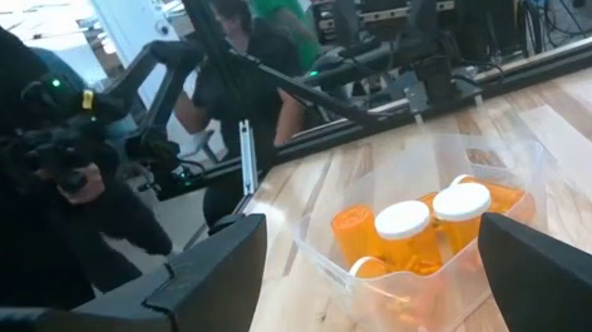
In terms of distance to the camera, between the spot at pixel (350,21) and the spot at pixel (324,166) the larger belongs to the spot at pixel (324,166).
The distance from the camera to the spot at pixel (442,184) minus the distance to the spot at pixel (496,229) comes out to 392 millimeters.
From the viewpoint of this photo, the spot at pixel (556,206) is 361 millimeters away.
The image puts the spot at pixel (107,20) at a depth of 3647 millimeters.
In this image, the depth of the spot at pixel (435,133) is roughly 636 millimeters.
The straight-line distance between the spot at pixel (324,166) and the spot at pixel (442,184) is 268 millimeters.
